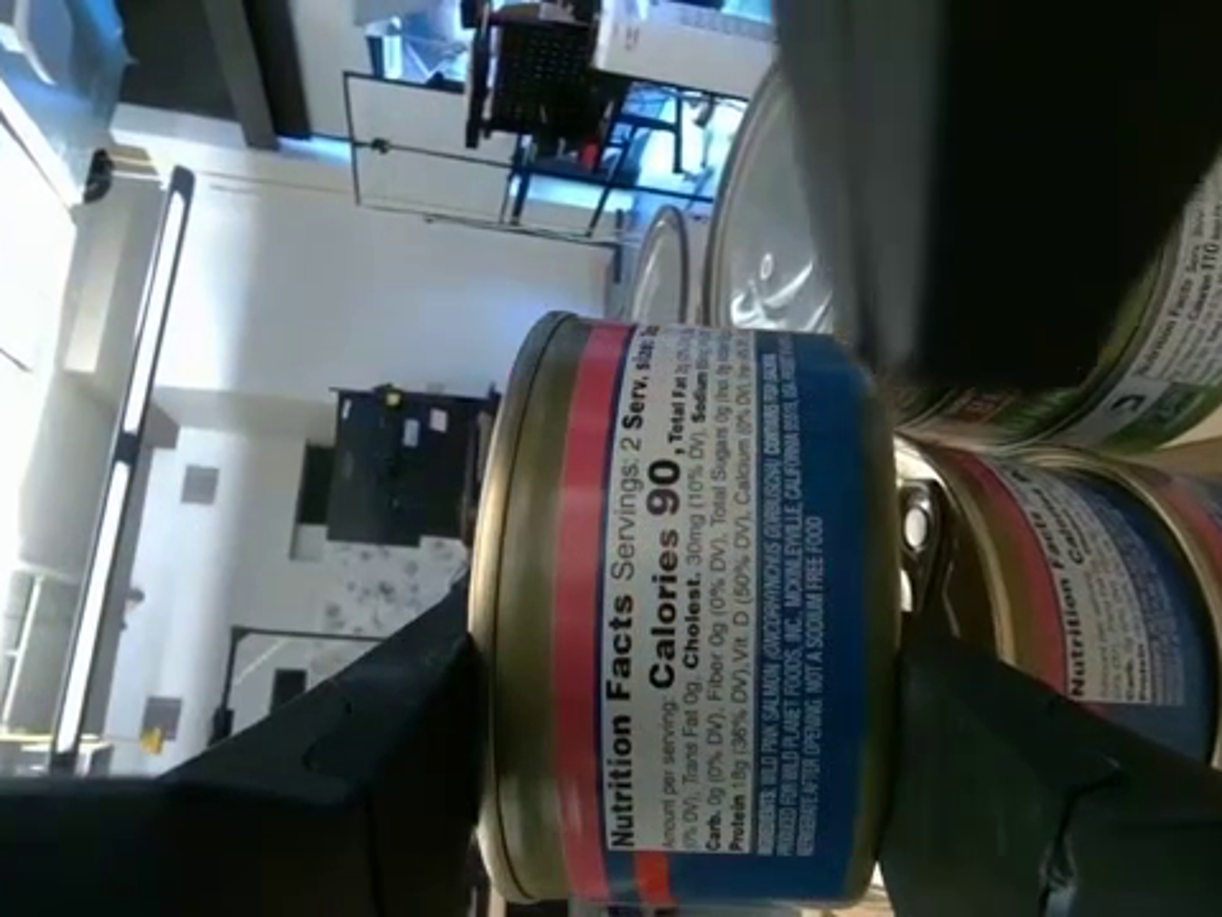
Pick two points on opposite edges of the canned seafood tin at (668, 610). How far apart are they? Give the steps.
Real span ≈ 4.3 cm
Opposite edges: (472, 610), (897, 610)
Span in pixels = 897 - 472 = 425 px
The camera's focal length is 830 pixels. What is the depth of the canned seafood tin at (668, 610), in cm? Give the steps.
Depth = focal length · real span / span in pixels = 830 · 4.3 / 425 = 8.4 cm
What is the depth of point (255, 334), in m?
3.767
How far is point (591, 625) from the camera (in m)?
0.081
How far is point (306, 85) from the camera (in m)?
3.762
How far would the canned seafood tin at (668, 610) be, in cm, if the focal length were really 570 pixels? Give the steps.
Depth = focal length · real span / span in pixels = 570 · 4.3 / 425 = 5.8 cm
